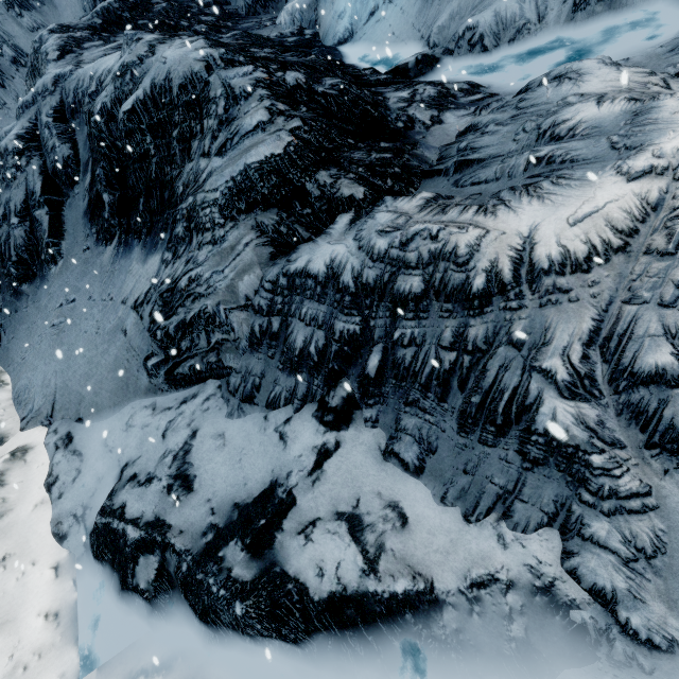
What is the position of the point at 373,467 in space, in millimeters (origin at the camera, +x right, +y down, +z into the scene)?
(363, 1346, 3574)

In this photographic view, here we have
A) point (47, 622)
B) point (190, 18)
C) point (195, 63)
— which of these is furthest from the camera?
point (190, 18)

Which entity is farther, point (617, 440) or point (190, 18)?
point (190, 18)

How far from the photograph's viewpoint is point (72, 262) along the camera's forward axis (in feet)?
23.5

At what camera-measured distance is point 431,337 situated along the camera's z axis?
332 centimetres

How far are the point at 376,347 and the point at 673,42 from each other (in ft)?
21.8

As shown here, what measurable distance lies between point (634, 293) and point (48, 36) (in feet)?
56.1

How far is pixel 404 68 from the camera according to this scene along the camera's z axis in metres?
7.58

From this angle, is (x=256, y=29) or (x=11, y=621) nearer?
(x=11, y=621)

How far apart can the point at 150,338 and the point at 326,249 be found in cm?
336

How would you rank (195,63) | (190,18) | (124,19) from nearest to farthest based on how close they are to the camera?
(195,63) → (124,19) → (190,18)

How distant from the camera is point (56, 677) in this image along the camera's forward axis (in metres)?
3.71

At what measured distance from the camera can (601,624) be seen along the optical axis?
248cm

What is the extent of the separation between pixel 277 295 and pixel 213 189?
195 centimetres

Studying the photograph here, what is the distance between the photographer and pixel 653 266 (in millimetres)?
2662

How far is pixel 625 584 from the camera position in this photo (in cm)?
244

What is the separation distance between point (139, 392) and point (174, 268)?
207cm

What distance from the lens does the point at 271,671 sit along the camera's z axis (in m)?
3.28

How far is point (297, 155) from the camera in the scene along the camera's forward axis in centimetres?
473

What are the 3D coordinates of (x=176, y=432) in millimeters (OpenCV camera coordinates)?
(-2249, 1282, 4688)

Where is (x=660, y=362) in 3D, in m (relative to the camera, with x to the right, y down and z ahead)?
(2.37, 0.17, 2.51)

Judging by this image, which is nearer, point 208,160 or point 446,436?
point 446,436

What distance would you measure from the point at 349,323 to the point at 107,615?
462cm
